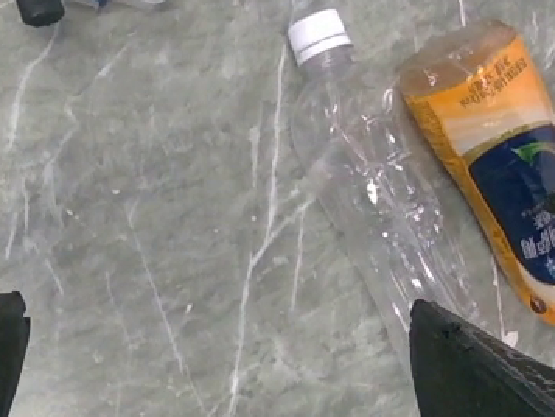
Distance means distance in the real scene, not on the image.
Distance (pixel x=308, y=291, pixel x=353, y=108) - 11.1 cm
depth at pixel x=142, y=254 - 36.2 cm
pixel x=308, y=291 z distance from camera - 39.7 cm
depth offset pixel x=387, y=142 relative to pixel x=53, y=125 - 6.7 cm
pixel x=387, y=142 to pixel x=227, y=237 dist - 11.4 cm
